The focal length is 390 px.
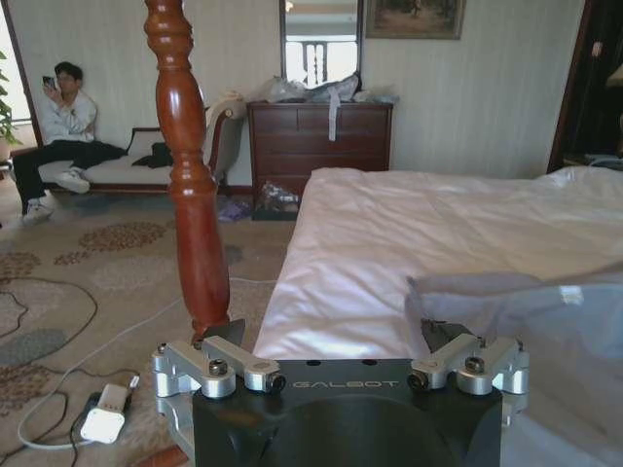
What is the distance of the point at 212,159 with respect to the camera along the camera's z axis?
9.749 feet

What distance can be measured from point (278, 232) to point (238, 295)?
3.094 feet

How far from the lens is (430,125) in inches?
139.98

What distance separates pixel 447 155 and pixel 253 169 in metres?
1.837

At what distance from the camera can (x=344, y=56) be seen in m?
3.336

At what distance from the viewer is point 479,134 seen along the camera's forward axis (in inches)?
140.55

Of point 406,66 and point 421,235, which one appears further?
point 406,66

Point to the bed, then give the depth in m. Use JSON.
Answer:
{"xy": [388, 242], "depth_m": 0.981}

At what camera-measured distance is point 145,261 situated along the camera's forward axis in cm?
236.6

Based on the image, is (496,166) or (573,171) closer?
(573,171)

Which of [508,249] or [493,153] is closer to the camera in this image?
[508,249]

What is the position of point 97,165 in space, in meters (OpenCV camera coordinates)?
(-1.803, -0.602, 3.187)

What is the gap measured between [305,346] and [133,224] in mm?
2785

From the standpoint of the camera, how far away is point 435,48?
10.892 feet

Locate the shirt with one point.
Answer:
[546,321]

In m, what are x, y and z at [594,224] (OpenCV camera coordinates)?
(0.845, -0.040, 1.143)

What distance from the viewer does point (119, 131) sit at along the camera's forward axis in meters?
3.666

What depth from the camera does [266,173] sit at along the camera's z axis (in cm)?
327.7

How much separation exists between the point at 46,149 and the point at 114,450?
2.993 meters
